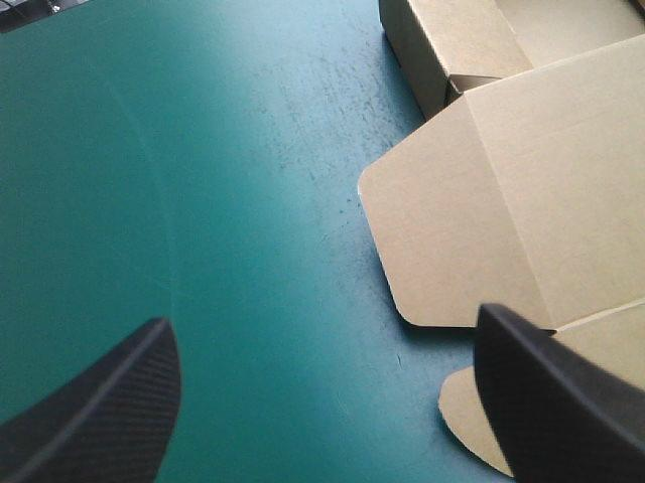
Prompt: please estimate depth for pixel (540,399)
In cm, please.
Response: 9 centimeters.

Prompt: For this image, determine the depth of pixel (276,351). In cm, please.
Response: 41 centimeters.

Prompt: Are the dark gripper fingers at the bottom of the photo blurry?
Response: Yes, both of the gripper fingers look out of focus.

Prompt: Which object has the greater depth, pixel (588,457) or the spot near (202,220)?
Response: The spot near (202,220).

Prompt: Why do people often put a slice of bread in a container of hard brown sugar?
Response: The sugar takes up moisture from the bread and becomes soft again.

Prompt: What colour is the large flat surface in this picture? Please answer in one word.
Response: Teal

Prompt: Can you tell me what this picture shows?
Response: An open cardboard box with its flaps spread out sits on a flat surface, with two dark, blurry gripper fingers at the bottom of the view.

